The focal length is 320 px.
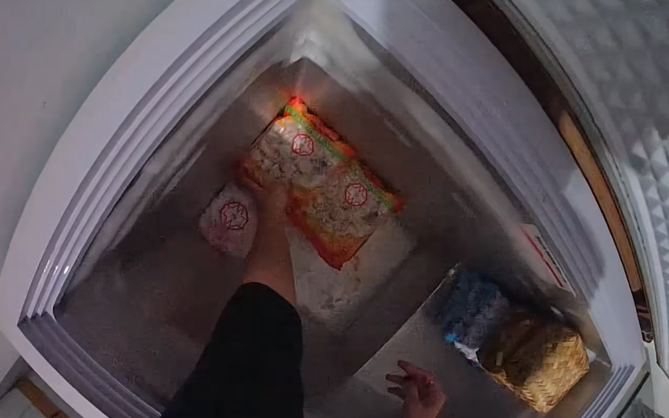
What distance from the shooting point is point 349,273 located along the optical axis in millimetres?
951

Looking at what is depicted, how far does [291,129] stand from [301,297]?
551 mm

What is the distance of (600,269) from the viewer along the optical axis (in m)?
0.281

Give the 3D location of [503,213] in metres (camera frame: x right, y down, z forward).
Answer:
(0.196, 0.006, 0.334)

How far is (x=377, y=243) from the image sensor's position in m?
0.939

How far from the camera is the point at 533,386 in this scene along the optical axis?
39.6 centimetres

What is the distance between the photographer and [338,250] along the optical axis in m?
0.713

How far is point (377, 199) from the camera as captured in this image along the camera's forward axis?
27.95 inches

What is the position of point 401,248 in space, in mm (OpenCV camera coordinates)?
(201, 118, 940)

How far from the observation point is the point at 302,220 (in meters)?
0.706

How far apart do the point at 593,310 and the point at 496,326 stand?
25.9 centimetres

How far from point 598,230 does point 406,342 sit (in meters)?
0.577

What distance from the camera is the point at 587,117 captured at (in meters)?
0.185

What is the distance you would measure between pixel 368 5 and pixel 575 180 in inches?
10.01

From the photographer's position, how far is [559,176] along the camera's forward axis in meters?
0.247

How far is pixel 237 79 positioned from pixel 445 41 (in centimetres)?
19.2

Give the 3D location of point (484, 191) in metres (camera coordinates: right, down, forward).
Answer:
(0.169, -0.019, 0.332)

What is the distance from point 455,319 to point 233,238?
1.901 feet
